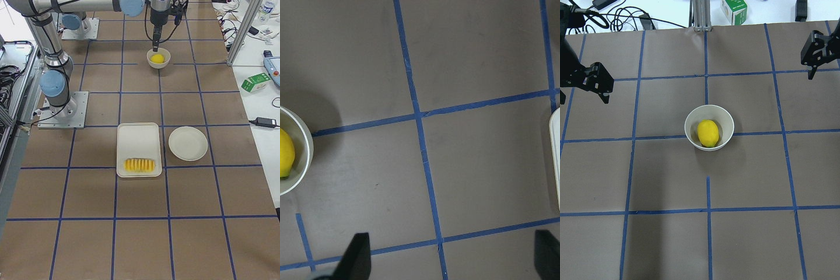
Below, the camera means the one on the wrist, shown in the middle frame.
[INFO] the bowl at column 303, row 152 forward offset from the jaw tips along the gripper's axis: 31 centimetres
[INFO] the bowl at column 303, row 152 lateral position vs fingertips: 23 centimetres left
